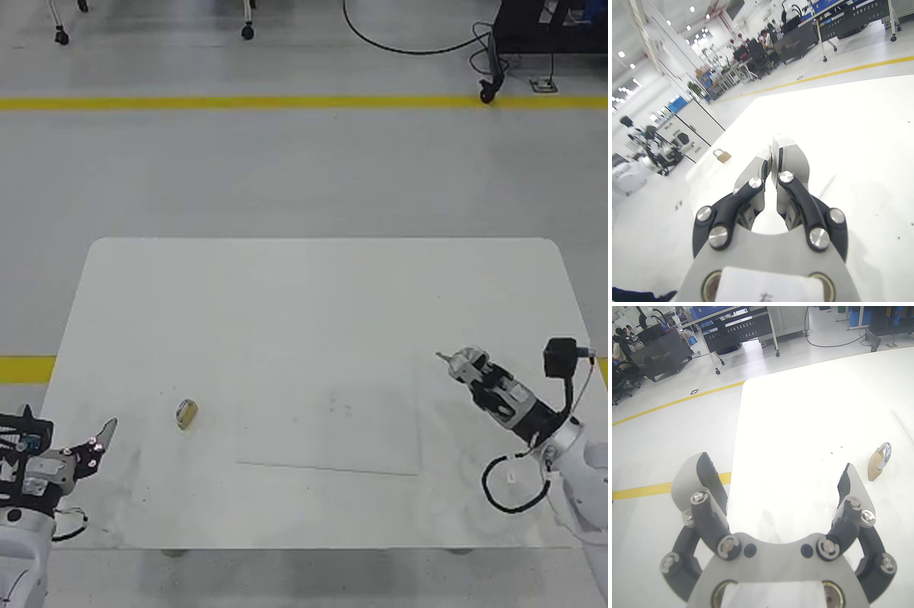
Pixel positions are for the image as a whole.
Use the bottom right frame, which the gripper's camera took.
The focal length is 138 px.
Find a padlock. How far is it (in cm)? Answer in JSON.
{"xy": [877, 464], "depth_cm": 19.8}
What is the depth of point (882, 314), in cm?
159.4
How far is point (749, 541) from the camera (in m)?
0.06
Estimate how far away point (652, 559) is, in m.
0.94
